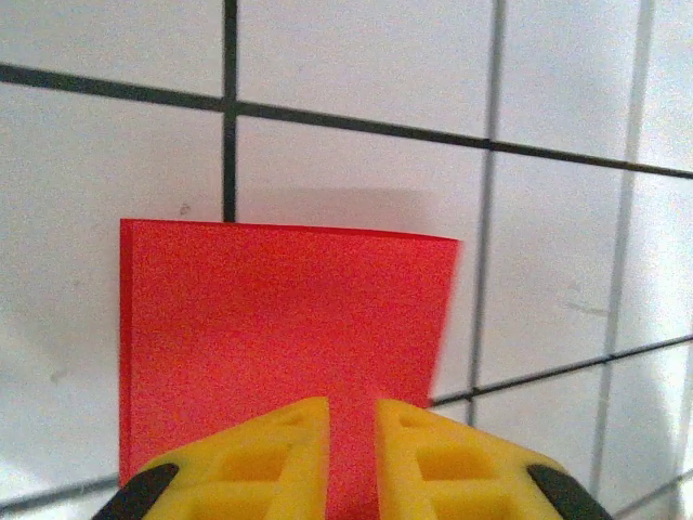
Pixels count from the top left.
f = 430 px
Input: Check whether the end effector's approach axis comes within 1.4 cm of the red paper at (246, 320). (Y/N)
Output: N
